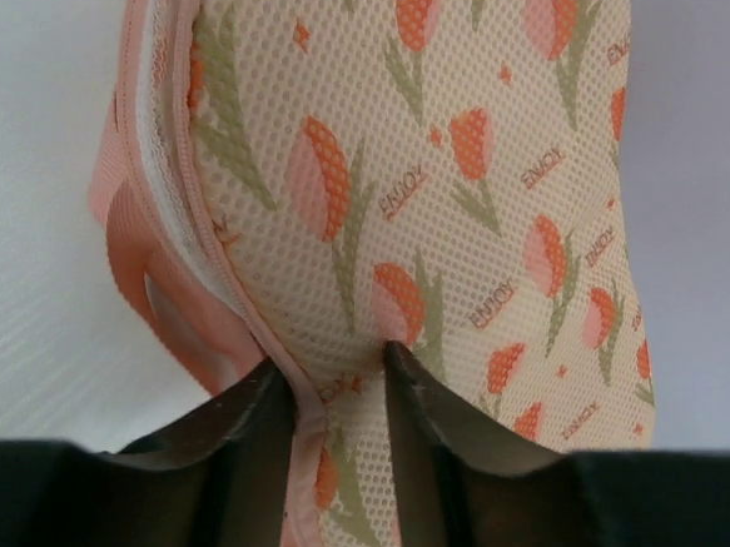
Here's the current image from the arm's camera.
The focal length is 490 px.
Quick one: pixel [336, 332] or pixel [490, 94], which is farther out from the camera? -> Pixel [490, 94].
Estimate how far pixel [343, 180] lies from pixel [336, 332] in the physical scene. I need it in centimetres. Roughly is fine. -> 4 centimeters.
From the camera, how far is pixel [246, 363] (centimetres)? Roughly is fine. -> 14 centimeters.
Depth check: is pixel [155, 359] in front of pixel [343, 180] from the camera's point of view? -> No.
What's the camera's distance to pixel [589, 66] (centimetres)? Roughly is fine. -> 18 centimeters.
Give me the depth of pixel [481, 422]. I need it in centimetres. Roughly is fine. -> 9 centimeters.
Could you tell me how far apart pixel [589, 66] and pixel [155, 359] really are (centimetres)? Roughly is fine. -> 18 centimeters.
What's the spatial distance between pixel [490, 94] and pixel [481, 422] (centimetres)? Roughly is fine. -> 11 centimeters.
